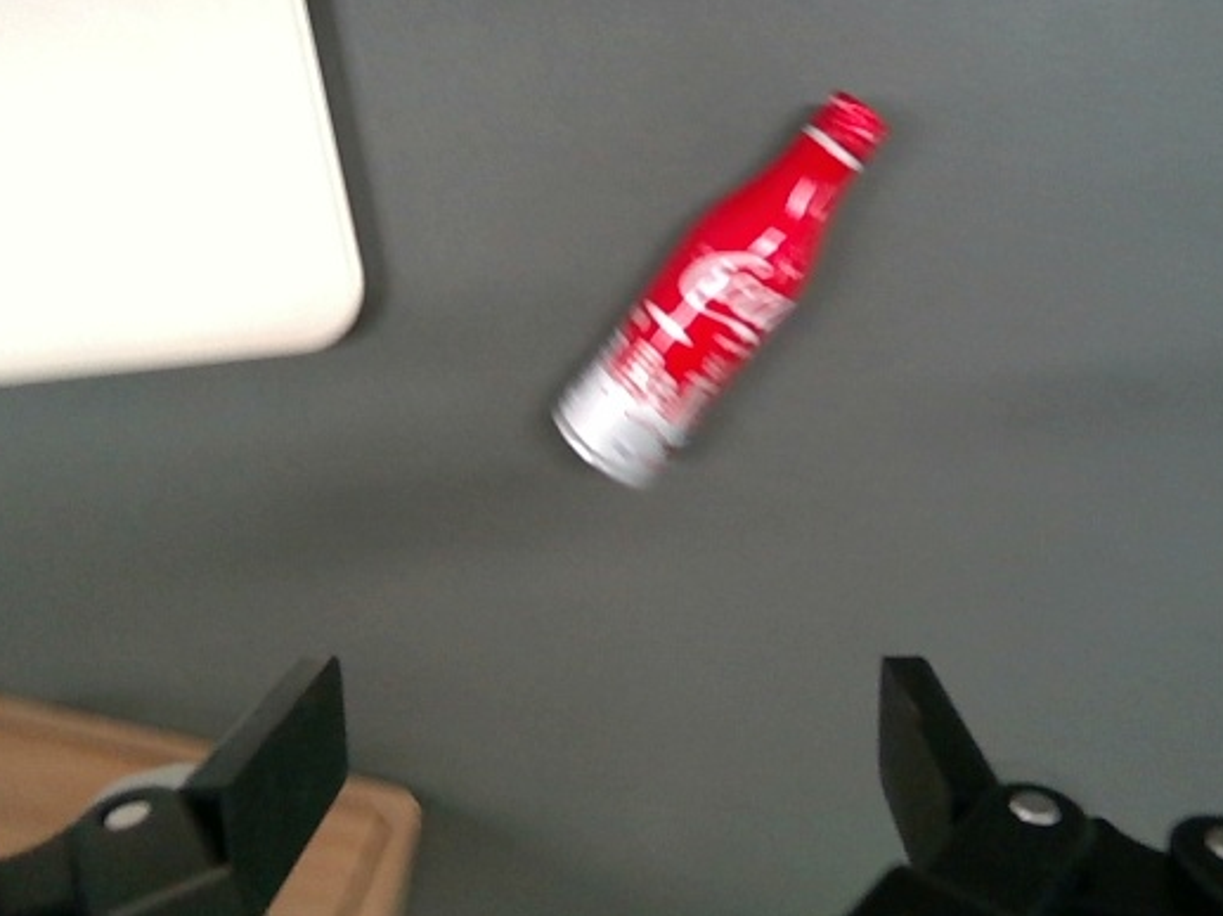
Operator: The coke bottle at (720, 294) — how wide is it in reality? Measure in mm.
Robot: 54 millimetres
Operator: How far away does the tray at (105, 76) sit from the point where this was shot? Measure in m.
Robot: 0.395 metres
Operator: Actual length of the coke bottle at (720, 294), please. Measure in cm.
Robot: 18.9 centimetres
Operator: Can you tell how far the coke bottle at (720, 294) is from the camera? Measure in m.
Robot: 0.372 metres
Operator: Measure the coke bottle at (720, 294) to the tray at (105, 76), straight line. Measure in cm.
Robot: 28.5 centimetres
